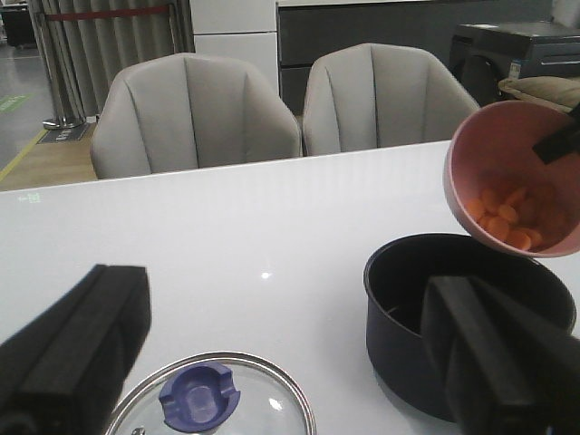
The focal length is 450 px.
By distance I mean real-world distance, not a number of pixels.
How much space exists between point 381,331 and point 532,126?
0.739 feet

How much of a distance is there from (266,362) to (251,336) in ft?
0.16

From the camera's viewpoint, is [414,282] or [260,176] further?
[260,176]

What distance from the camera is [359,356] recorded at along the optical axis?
0.44 meters

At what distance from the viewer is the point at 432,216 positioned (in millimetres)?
689

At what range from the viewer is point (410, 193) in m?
0.76

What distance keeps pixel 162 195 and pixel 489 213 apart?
551mm

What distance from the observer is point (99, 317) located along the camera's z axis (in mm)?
85

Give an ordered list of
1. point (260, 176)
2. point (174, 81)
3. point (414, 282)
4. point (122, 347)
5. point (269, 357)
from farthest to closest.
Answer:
point (174, 81)
point (260, 176)
point (414, 282)
point (269, 357)
point (122, 347)

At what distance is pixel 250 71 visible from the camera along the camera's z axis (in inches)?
44.25

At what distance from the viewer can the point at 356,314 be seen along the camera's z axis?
1.611ft

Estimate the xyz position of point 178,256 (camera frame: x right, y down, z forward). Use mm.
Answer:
(-152, 78, 606)

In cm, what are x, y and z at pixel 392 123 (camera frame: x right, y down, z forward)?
(28.2, -20.7, 123.1)

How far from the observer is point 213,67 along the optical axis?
3.647 feet

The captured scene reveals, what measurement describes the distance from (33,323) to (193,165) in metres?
1.08

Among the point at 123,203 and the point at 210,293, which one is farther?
the point at 123,203

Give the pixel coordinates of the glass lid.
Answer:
(217,399)

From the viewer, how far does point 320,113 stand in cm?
112.3
